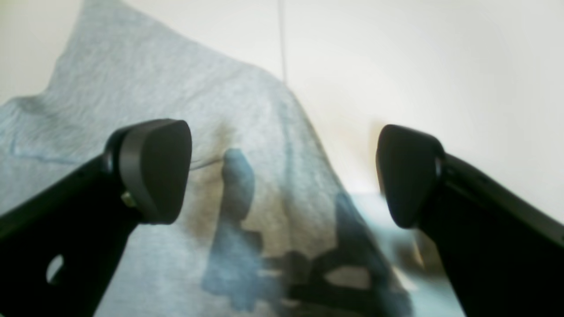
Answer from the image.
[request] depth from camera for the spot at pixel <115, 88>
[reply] Approximately 7.5 in.
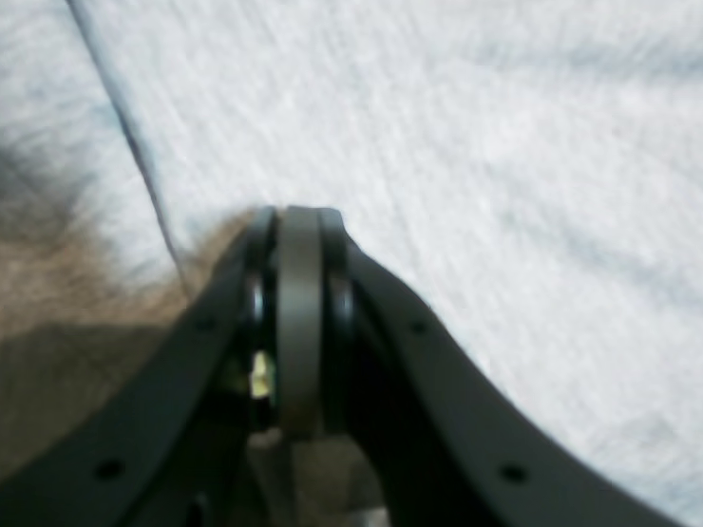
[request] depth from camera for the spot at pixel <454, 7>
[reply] Approximately 5.2 in.
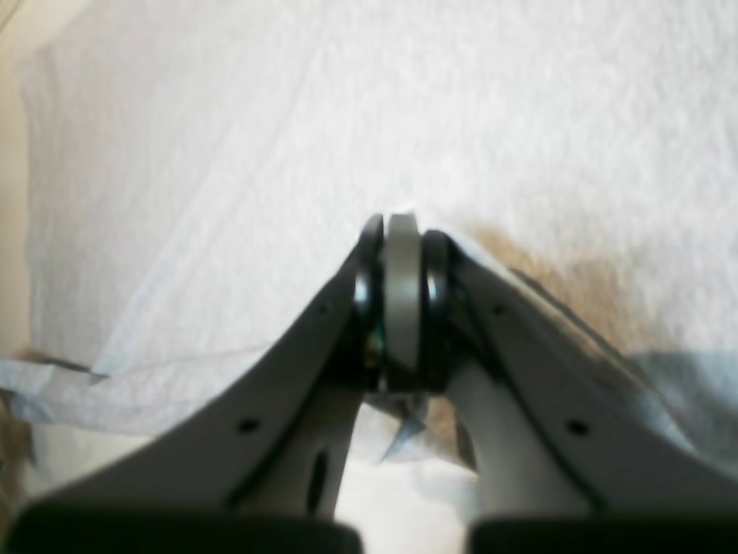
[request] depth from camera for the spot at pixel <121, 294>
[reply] Approximately 14.6 in.
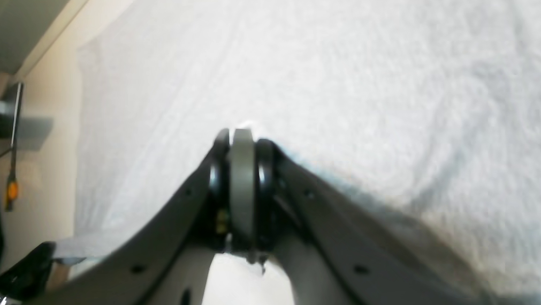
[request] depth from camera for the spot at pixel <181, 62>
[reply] Approximately 14.4 in.
